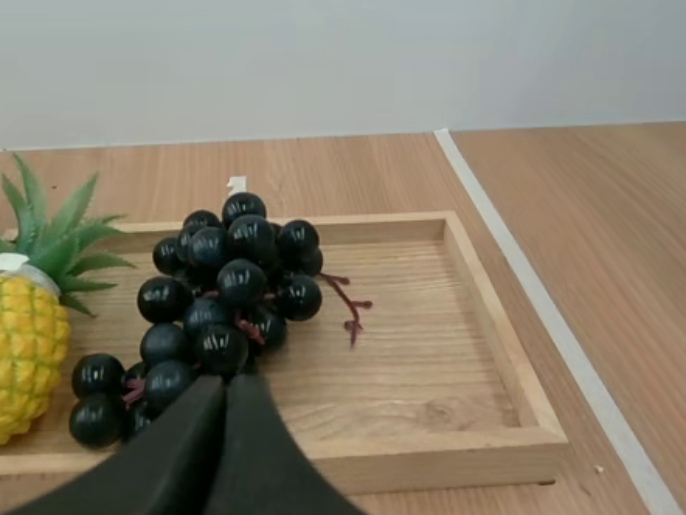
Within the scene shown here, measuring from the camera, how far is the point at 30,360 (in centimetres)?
22.0

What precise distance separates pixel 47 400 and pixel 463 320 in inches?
7.61

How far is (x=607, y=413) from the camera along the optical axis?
0.274 m

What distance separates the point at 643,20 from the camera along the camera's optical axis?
46.0 centimetres

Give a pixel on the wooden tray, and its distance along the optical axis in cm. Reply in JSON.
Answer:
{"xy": [449, 365], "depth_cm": 28.2}

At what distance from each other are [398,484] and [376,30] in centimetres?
32.3

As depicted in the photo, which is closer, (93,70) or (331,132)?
(93,70)

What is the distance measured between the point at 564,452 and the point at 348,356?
0.324 ft

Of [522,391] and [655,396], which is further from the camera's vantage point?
[655,396]

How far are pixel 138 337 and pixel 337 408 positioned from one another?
105mm

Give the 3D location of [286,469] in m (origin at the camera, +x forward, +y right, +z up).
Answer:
(0.078, -0.007, -0.027)

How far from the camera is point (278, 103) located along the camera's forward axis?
459 mm

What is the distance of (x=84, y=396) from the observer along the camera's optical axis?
0.228 meters

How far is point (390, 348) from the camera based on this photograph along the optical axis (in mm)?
289

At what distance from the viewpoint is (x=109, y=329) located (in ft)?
0.959

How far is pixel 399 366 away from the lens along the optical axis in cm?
28.0

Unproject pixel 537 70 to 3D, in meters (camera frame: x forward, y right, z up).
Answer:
(0.473, 0.150, 0.146)

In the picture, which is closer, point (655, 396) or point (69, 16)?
point (655, 396)
